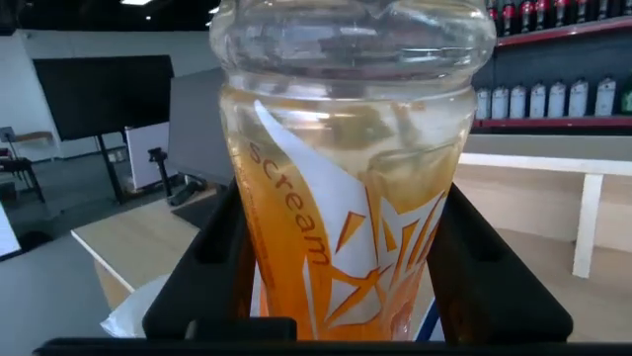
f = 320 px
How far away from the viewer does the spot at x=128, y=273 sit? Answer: 60.6cm.
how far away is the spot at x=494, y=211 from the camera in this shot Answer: 55.8cm.
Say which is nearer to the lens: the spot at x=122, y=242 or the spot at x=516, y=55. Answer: The spot at x=122, y=242.
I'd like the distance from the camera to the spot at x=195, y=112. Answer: 78.4cm.
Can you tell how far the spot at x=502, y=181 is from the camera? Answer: 53.1cm.
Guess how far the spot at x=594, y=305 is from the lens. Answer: 37.6cm.
